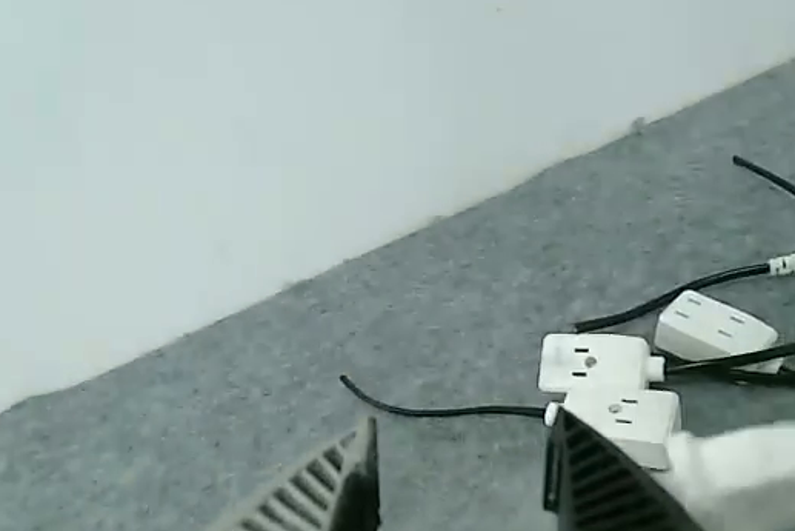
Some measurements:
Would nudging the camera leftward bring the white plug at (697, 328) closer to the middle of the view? no
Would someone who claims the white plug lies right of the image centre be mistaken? no
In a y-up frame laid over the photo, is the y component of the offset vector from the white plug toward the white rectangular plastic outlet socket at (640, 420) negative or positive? negative
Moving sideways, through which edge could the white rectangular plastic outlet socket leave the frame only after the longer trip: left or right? left
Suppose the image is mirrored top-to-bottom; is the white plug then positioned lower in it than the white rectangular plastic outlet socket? yes
